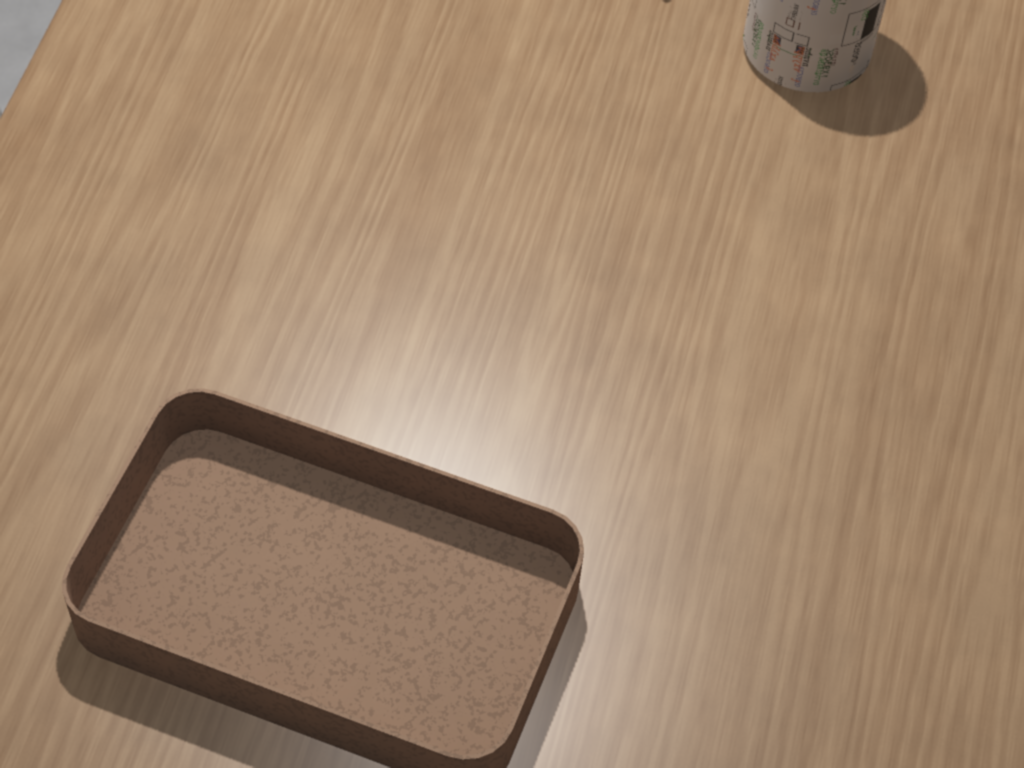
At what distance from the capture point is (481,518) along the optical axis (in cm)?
108.8

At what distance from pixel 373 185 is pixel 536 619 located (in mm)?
299

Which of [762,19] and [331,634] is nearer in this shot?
[331,634]

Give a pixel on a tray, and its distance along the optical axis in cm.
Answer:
[325, 585], 107.0 cm

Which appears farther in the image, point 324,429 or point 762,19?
point 762,19

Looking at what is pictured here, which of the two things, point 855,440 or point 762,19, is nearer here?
point 855,440

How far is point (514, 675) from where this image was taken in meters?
1.046

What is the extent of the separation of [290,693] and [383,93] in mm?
418

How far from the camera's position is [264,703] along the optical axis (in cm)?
101.3

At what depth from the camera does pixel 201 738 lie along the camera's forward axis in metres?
1.025

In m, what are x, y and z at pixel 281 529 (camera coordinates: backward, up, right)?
(-1.087, -0.076, -0.121)

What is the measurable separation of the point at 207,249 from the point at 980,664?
48.7 cm

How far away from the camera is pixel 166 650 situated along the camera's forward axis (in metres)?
1.005

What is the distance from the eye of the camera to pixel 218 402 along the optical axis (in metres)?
1.092

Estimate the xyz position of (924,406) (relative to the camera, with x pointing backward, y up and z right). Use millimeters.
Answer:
(-1148, -12, 228)

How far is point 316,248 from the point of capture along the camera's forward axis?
1192mm

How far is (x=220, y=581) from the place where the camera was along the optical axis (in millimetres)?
1069

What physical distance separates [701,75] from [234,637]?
0.466 metres
